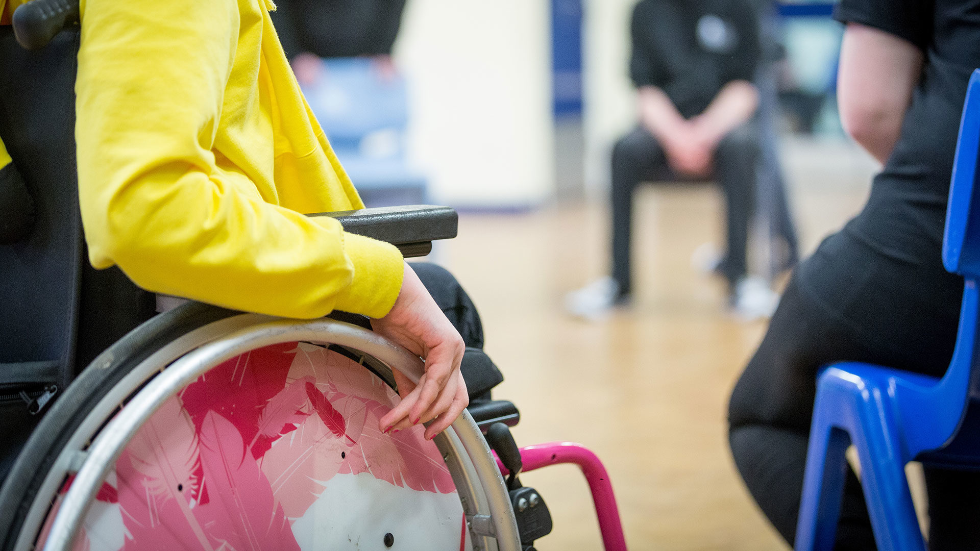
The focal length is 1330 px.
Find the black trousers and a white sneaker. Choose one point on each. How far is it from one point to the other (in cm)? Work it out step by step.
Black trousers: at (657, 168), depth ~ 426.1 cm
White sneaker: at (594, 299), depth ~ 413.9 cm
Offset across the image ~ 46.8 cm
Depth offset = 426.1 - 413.9 = 12.2 cm
Distance = sqrt(offset across the image**2 + depth offset**2) = sqrt(46.8**2 + 12.2**2) = 48.4 cm
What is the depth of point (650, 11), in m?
4.41
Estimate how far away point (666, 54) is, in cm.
440.8
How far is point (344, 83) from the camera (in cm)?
409.3
